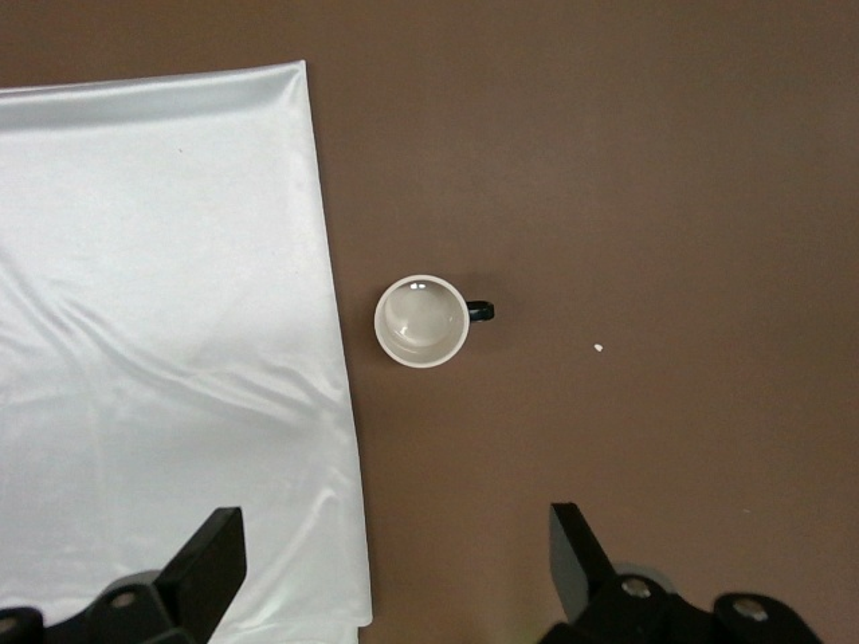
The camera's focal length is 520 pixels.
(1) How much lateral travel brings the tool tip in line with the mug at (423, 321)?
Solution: 0.4 cm right
